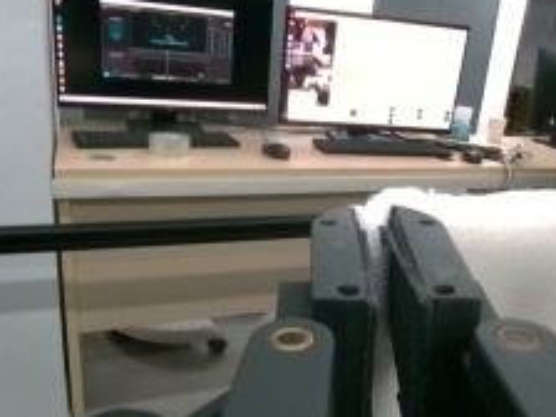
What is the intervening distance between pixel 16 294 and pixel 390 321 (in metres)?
1.30

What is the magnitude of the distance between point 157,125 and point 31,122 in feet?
1.84

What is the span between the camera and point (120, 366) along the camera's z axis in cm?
175.8

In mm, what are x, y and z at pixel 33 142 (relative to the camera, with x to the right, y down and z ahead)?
(-498, -134, 1144)

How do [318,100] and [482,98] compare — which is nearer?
[318,100]

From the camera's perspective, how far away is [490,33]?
5.36m

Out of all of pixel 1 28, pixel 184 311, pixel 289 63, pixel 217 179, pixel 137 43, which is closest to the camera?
pixel 1 28

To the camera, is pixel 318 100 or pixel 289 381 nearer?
pixel 289 381

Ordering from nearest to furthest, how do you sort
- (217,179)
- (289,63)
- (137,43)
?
(217,179), (137,43), (289,63)

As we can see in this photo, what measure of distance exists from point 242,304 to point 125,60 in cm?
75.3

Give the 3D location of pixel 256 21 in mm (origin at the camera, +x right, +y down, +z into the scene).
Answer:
(-60, -563, 1644)

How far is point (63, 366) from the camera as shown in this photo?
4.346 feet

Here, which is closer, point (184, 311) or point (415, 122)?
point (184, 311)

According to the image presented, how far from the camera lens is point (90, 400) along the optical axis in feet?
5.20

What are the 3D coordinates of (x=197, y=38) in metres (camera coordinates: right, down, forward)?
(-0.231, -0.493, 1.599)

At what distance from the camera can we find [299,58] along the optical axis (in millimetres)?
1679

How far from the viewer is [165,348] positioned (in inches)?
73.39

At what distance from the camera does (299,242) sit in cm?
148.4

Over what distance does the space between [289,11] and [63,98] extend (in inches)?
27.27

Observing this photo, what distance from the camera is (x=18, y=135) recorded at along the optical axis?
44.51 inches

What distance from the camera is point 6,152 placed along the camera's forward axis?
1.13m

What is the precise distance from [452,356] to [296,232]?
989 millimetres

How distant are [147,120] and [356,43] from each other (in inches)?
26.98
